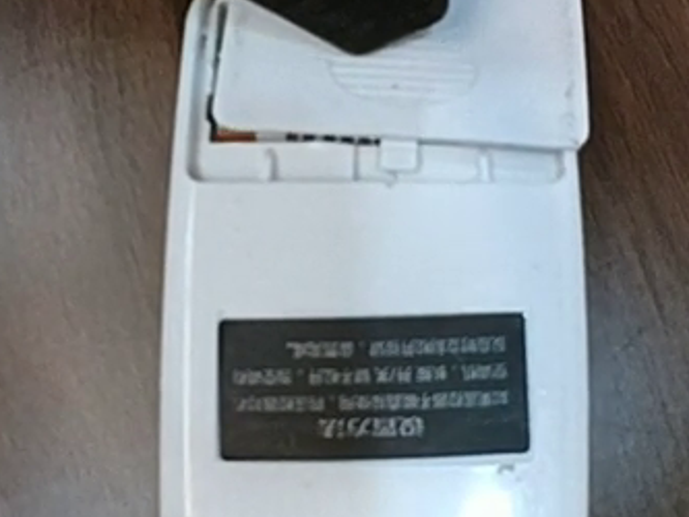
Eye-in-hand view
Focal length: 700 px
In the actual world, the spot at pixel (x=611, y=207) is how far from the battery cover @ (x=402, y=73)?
4.0 centimeters
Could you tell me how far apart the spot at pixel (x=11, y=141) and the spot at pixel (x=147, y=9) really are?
3.2 centimeters
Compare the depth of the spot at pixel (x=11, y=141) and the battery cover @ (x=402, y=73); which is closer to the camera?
The battery cover @ (x=402, y=73)
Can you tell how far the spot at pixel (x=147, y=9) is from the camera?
11.0 centimeters
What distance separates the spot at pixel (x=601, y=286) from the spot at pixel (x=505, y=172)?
2.9 centimeters
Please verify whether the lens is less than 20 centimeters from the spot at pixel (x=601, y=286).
Yep
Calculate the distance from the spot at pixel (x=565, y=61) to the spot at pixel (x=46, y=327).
8.6 centimeters
